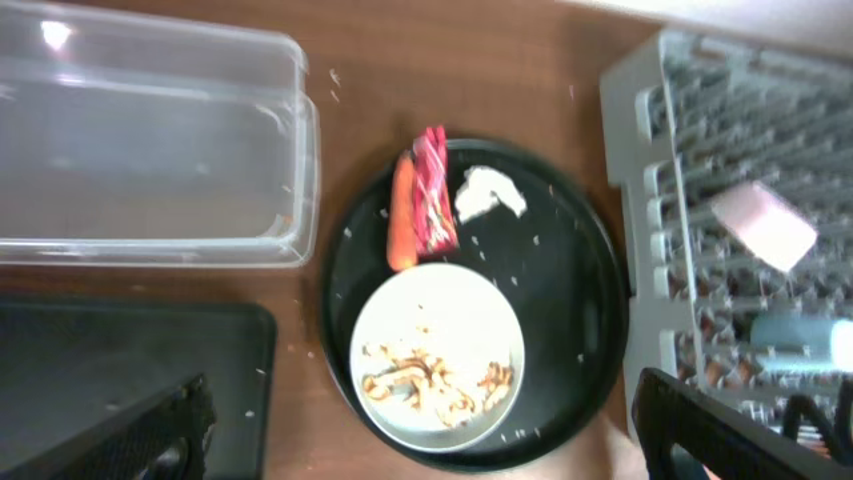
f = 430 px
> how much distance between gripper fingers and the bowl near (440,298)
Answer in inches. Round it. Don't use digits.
fifteen inches
